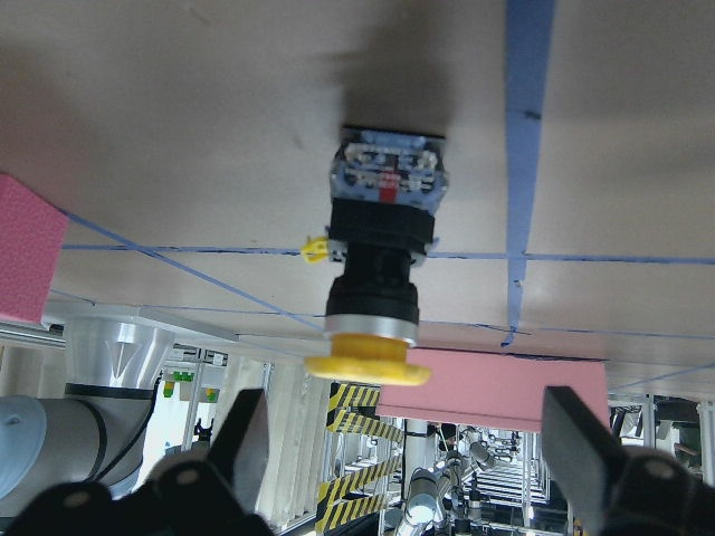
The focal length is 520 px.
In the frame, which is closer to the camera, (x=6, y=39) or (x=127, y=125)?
(x=6, y=39)

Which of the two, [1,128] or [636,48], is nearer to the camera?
[636,48]

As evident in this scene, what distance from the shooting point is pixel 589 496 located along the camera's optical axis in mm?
113

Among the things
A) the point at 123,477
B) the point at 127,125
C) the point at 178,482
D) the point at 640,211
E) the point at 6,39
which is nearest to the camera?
the point at 178,482

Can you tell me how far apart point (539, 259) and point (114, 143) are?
21.0 cm

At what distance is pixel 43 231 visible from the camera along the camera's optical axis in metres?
0.26

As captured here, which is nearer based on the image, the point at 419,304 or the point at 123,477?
the point at 419,304

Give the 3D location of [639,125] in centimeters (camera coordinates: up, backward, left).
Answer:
(4.0, -14.8, -7.7)

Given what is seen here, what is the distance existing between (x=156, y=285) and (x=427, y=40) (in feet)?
1.34

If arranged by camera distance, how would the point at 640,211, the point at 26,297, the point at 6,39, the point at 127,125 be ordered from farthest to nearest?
the point at 26,297
the point at 640,211
the point at 127,125
the point at 6,39

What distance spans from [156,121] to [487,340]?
0.51 metres

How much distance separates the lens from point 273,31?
125mm

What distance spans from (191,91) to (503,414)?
25.46 inches

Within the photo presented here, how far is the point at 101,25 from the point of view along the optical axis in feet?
0.42

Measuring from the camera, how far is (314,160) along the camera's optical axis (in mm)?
192

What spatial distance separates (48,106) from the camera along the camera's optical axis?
172 mm

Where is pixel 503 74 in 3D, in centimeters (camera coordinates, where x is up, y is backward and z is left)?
(4.8, -13.2, -3.4)

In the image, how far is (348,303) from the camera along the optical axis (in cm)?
15.1

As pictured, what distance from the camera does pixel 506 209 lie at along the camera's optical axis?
0.715 feet

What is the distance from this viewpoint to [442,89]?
141 mm

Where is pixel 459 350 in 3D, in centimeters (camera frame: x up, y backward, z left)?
(-12.0, -74.7, -13.3)

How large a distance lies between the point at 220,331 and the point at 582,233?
0.62 m

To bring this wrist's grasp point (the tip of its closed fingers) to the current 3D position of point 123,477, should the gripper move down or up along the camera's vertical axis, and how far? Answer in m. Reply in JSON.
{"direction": "down", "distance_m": 0.244}

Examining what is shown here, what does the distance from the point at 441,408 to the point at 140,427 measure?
418 mm

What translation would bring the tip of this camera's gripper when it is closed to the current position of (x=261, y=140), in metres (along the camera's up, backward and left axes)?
(0.082, -0.021, 0.047)

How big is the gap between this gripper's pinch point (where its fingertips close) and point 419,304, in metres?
0.28

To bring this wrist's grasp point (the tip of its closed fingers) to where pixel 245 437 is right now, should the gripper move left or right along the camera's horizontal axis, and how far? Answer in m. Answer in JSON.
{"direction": "left", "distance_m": 0.039}
